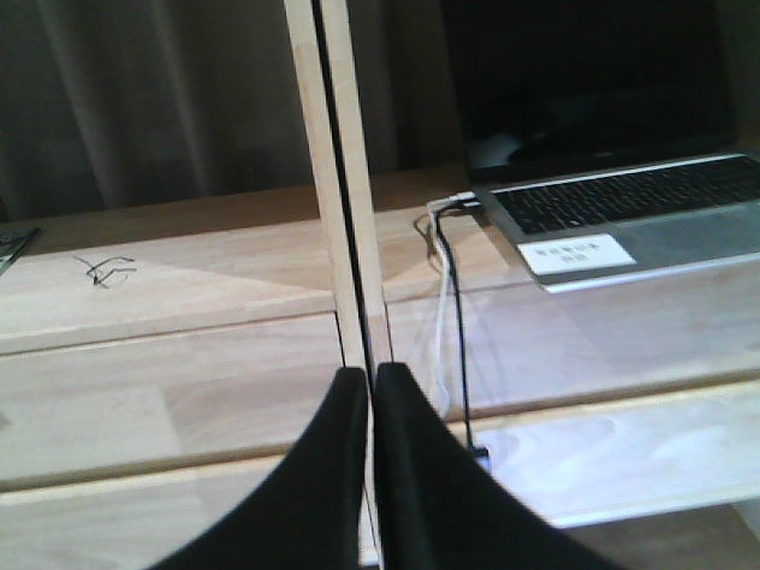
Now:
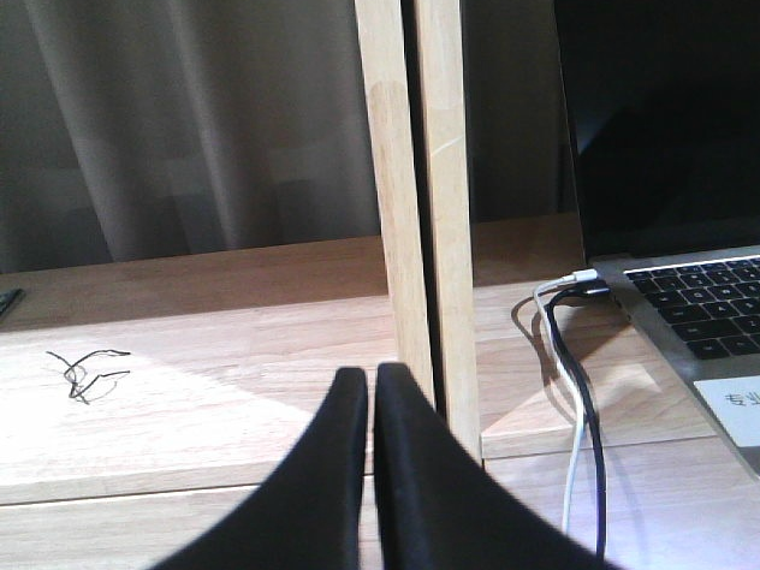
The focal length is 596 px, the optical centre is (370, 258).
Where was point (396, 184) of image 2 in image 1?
[314, 109]
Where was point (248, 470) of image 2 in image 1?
[227, 314]
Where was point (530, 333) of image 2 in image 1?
[424, 233]
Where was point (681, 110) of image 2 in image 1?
[532, 77]
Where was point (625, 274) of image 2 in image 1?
[492, 193]
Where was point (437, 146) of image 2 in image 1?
[338, 83]
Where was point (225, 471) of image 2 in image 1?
[211, 315]
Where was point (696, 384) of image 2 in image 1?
[519, 246]
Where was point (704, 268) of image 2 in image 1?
[546, 187]
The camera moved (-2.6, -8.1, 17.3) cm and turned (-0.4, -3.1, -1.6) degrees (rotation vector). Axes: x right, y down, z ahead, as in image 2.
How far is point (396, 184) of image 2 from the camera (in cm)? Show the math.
Same point in image 1: (314, 109)
Lens distortion: small
Without the rotation = (314, 109) rotated by (0.4, 3.1, 1.6) degrees = (351, 104)
Shift in y = 104 - 184 = -80 px
Pixels from centre = 104 - 258 = -154 px
Depth = (focal length * move down - pixels from centre * move ahead) / shift = (596 * (-8.1) - (-154) * 17.3) / (-80) = (-4827.6 - (-2664.2)) / (-80) = -2163.4 / (-80) = 27.0 cm
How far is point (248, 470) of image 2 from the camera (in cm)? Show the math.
Same point in image 1: (227, 314)
Lens distortion: small
Without the rotation = (227, 314) rotated by (0.4, 3.1, 1.6) degrees = (259, 306)
Shift in y = 306 - 470 = -164 px
Pixels from centre = 306 - 258 = 48 px
Depth = (focal length * move down - pixels from centre * move ahead) / shift = (596 * (-8.1) - 48 * 17.3) / (-164) = (-4827.6 - 830.4) / (-164) = -5658 / (-164) = 34.5 cm
